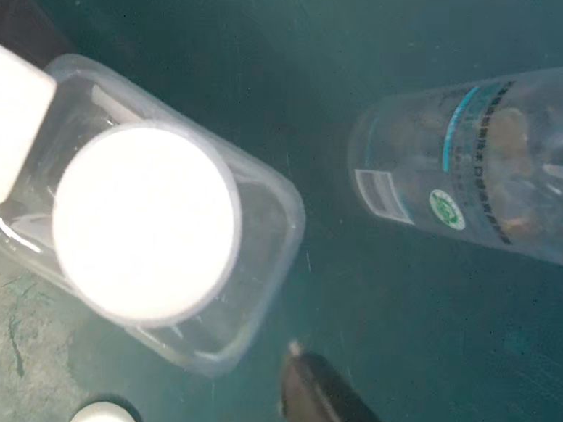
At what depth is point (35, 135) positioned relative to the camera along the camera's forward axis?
0.339ft

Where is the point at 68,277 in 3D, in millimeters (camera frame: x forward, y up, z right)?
(91, -13, -41)

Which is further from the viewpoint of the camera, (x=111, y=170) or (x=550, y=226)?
(x=550, y=226)

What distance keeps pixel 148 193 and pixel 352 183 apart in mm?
217

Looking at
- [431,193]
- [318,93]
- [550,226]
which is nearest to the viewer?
[550,226]

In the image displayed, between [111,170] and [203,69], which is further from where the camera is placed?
[203,69]

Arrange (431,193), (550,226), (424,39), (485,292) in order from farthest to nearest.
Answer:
(485,292) → (424,39) → (431,193) → (550,226)

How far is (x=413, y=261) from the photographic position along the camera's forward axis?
1.055 feet

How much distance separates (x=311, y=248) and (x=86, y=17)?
175mm

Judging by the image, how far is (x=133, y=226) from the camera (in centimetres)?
9.2

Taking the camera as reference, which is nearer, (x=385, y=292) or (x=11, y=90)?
(x=11, y=90)

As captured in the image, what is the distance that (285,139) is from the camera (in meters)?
0.291

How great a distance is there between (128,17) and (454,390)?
0.265 metres

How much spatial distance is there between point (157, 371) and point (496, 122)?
19.0cm

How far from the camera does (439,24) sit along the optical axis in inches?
12.54

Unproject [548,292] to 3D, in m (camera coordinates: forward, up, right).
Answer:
(0.351, -0.038, 0.141)

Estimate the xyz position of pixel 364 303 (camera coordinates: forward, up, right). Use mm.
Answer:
(313, -45, 40)

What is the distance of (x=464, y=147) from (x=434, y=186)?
2.1 centimetres

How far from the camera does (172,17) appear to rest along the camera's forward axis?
0.262 m

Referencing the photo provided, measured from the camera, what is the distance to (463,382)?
0.336m

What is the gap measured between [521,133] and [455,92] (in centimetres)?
4.3

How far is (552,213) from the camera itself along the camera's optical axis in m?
0.190

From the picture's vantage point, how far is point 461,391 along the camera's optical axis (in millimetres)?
336
